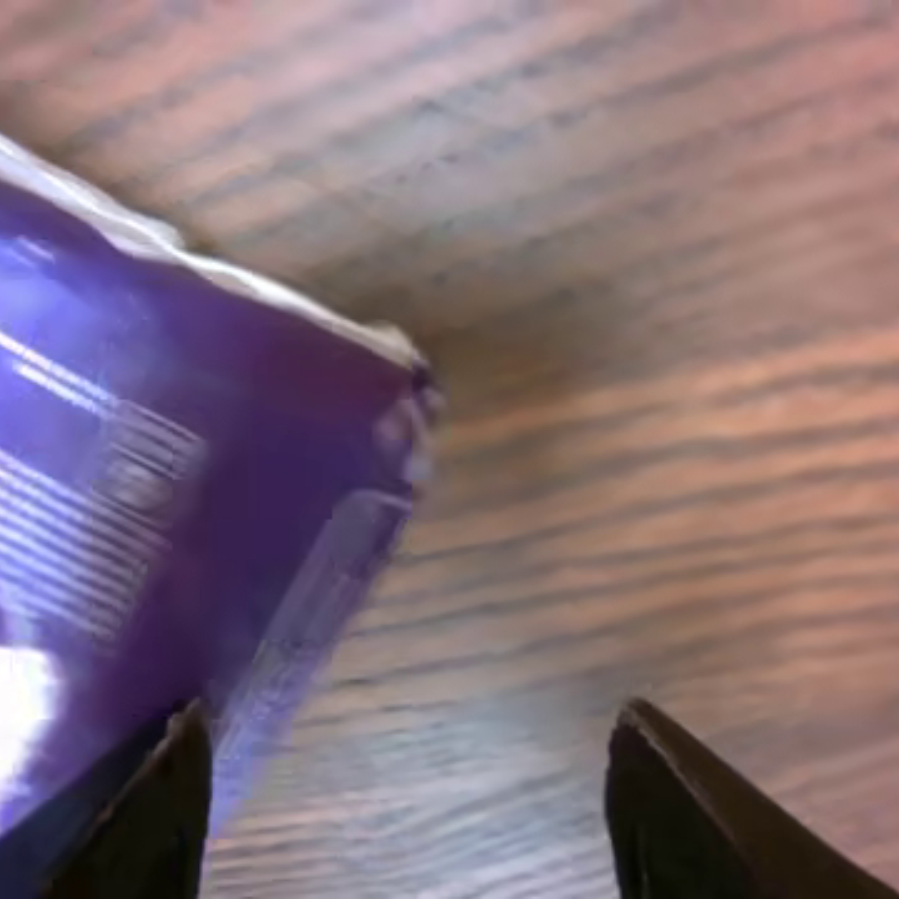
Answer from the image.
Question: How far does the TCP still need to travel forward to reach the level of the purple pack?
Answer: 0.009 meters

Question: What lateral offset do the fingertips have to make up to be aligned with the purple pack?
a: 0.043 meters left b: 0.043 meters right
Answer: a

